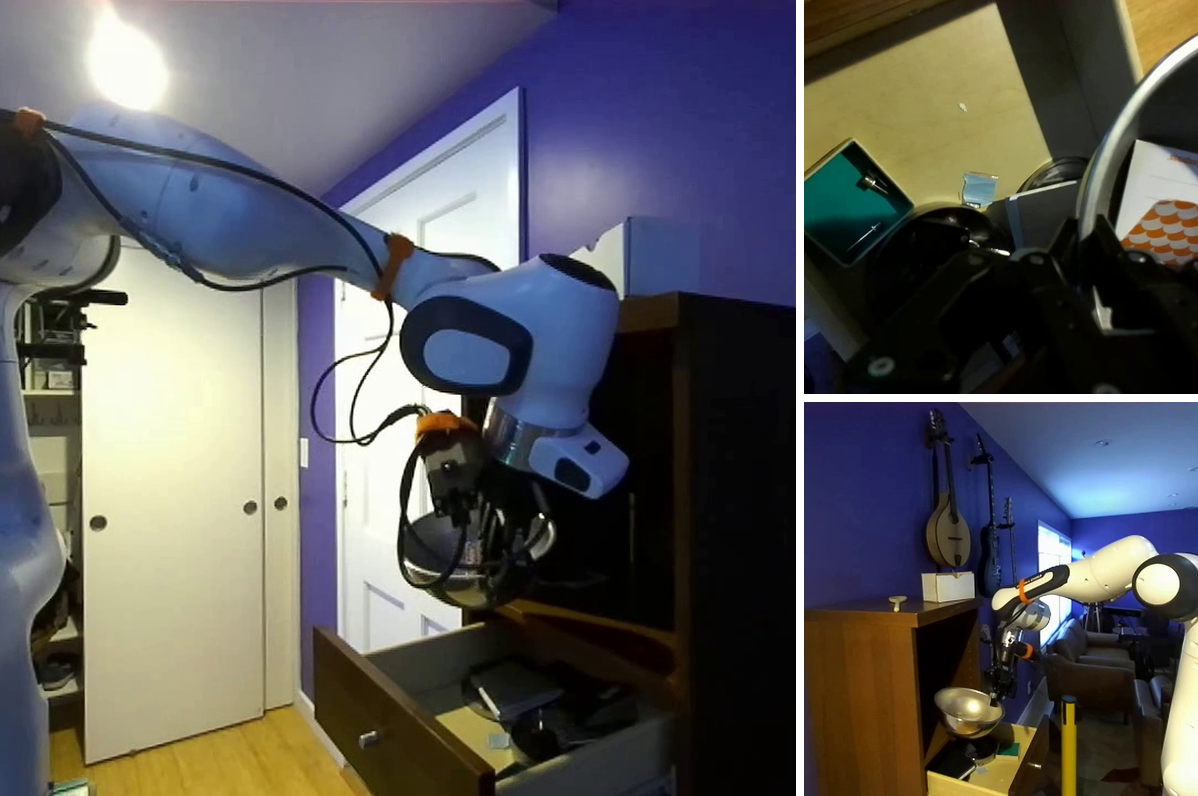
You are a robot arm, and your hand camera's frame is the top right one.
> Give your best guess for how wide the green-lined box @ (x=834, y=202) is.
70 mm
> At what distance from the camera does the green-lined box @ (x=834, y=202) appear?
291 mm
